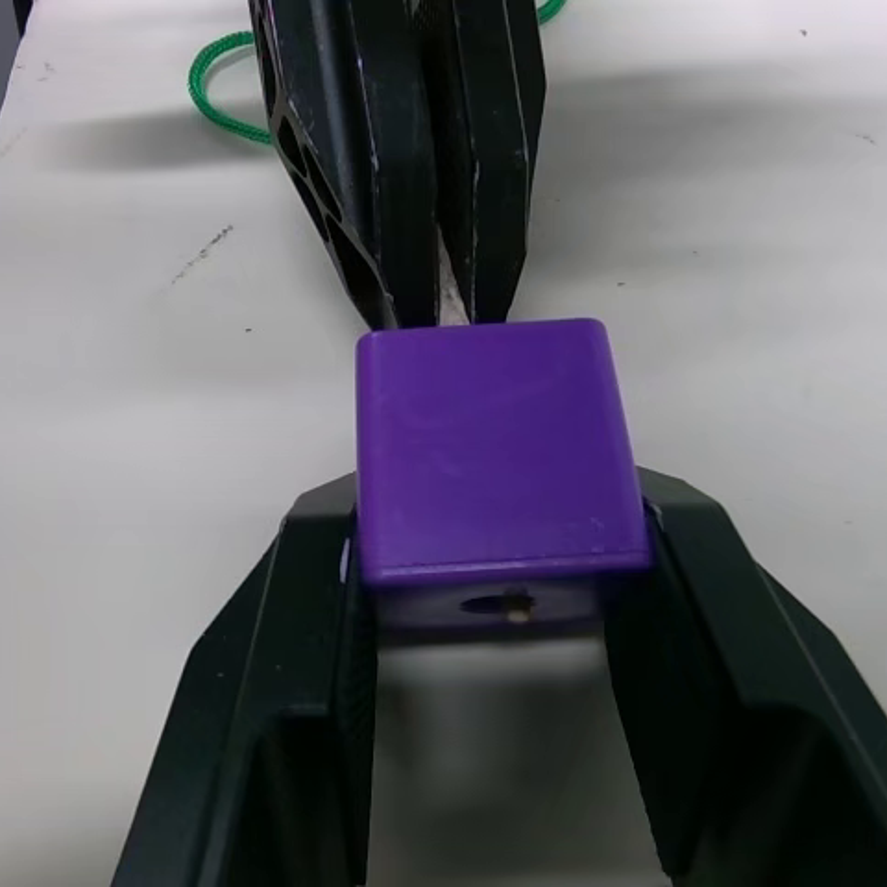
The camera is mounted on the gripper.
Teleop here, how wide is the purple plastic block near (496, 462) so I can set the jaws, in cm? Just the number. 2.7
